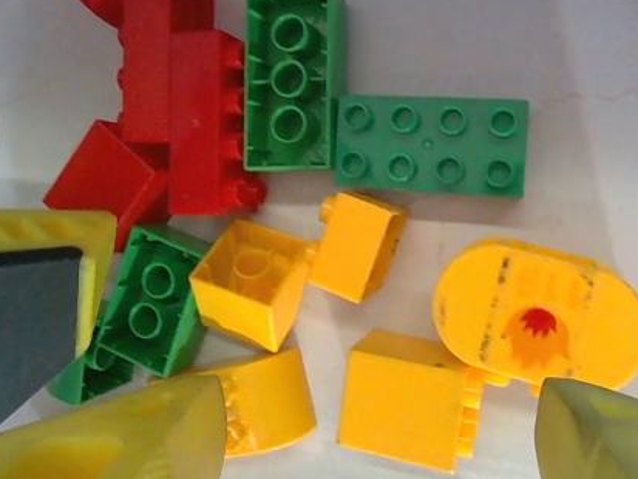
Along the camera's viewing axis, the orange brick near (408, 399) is 19 centimetres out.
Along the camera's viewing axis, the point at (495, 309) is 18 centimetres out.
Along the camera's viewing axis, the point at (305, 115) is 21 centimetres out.
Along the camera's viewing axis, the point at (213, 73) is 21 centimetres out.
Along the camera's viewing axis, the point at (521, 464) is 21 centimetres out.
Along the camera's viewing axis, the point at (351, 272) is 19 centimetres out.
